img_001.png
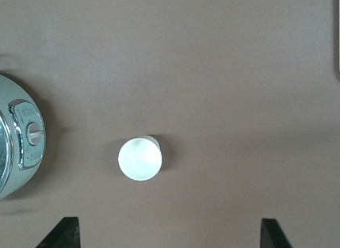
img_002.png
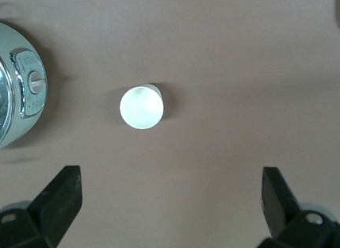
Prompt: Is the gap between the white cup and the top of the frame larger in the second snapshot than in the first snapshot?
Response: no

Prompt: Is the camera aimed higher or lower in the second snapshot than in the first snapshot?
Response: lower

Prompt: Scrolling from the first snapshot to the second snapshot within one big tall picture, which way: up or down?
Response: down

